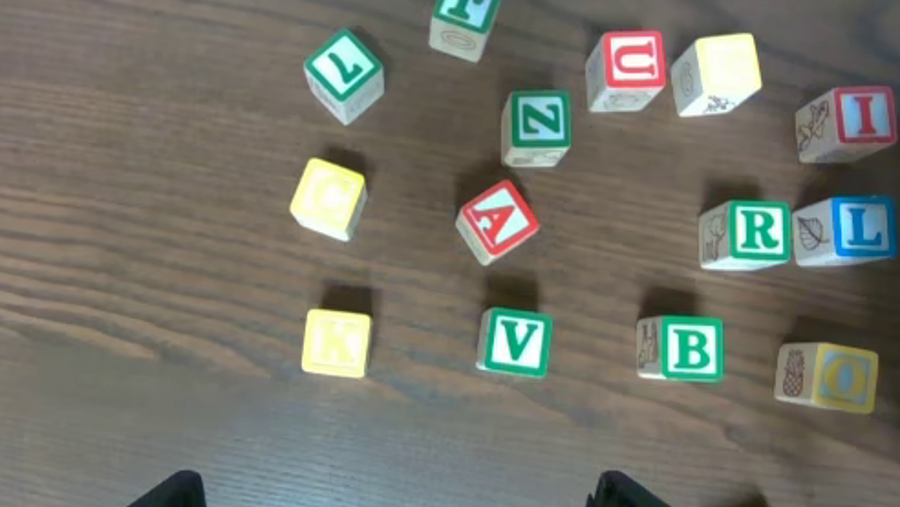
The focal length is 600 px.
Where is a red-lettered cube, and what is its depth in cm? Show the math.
Position in the image: (494, 216)
Opposite edges: (467, 242), (526, 201)
Size in the image = sqrt((526 - 467)^2 + (242 - 201)^2) = 72 px
Physical size: about 3.5 cm
Distance = focal length * physical size / size in the image = 600 * 3.5 / 72 = 29.2 cm
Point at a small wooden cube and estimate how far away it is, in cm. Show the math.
Position in the image: (344, 68)
Opposite edges: (318, 49), (372, 103)
Size in the image = sqrt((372 - 318)^2 + (103 - 49)^2) = 76 px
Physical size: about 3.9 cm
Distance = focal length * physical size / size in the image = 600 * 3.9 / 76 = 30.8 cm
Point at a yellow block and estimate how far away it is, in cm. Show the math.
Position in the image: (846, 363)
Opposite edges: (814, 374), (875, 383)
Size in the image = sqrt((875 - 814)^2 + (383 - 374)^2) = 62 px
Physical size: about 2.9 cm
Distance = focal length * physical size / size in the image = 600 * 2.9 / 62 = 28.1 cm
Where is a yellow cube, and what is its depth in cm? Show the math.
Position in the image: (337, 339)
Opposite edges: (304, 340), (367, 347)
Size in the image = sqrt((367 - 304)^2 + (347 - 340)^2) = 63 px
Physical size: about 3.1 cm
Distance = focal length * physical size / size in the image = 600 * 3.1 / 63 = 29.5 cm
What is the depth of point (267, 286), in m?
0.318
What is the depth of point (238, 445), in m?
0.309
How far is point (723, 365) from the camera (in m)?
0.312
